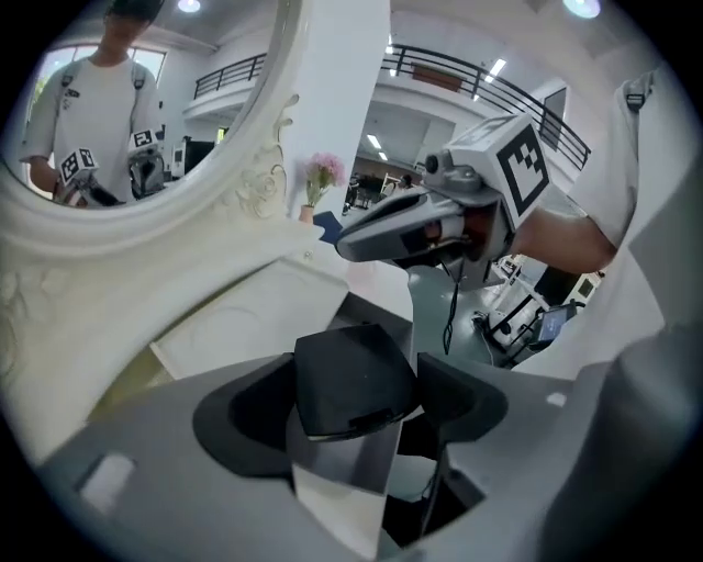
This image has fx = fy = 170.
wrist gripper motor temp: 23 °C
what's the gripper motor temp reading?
23 °C
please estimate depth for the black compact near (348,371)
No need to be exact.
~9 cm
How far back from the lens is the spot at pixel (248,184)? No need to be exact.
~28 cm
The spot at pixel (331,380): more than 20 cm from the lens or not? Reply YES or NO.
NO
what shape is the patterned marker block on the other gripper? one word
Cube
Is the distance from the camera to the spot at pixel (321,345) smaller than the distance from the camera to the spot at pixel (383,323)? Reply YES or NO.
YES
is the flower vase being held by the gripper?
No, it's standing by the mirror.
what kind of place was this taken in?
Indoors at a white vanity with a mirror, in a large room with a railed upper level.
